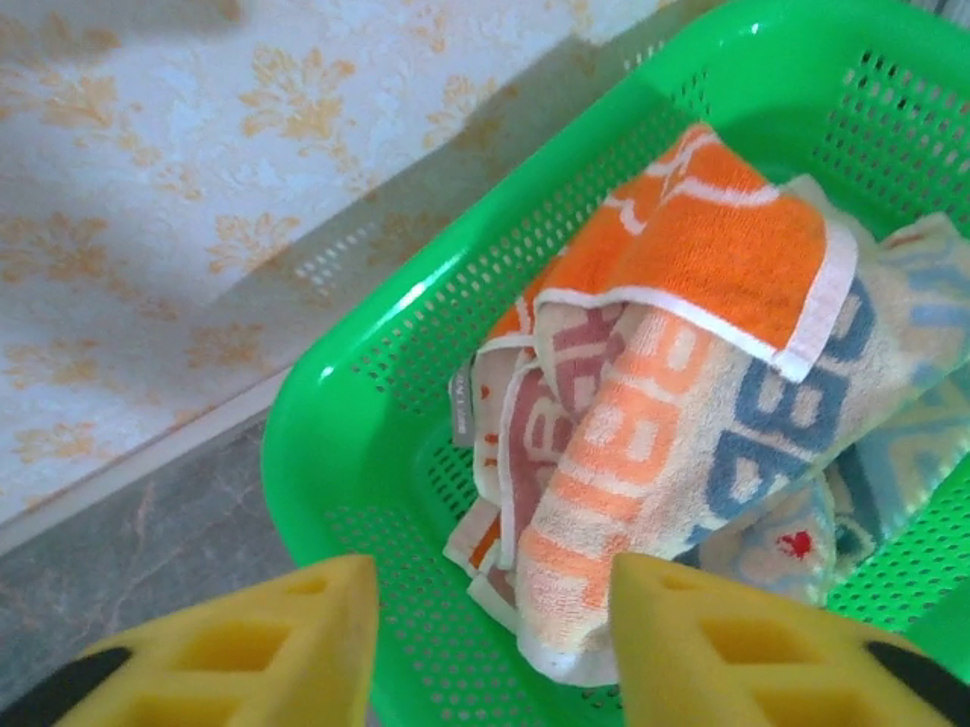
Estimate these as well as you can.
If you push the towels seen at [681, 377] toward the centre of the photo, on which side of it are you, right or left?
Right
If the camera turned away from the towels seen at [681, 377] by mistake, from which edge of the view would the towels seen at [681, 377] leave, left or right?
Right
